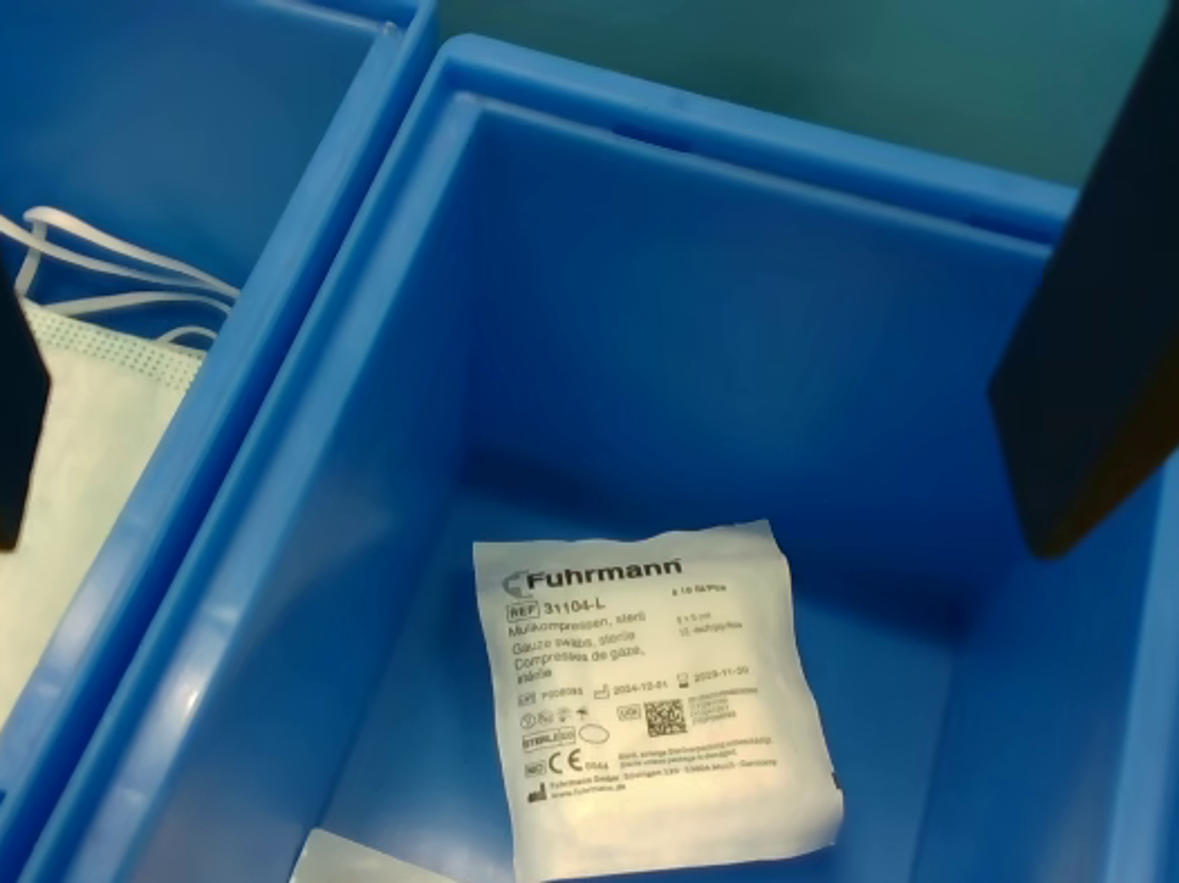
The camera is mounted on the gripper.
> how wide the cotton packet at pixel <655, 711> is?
72 millimetres
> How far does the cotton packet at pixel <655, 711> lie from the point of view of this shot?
311 millimetres
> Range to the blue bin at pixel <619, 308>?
295 millimetres
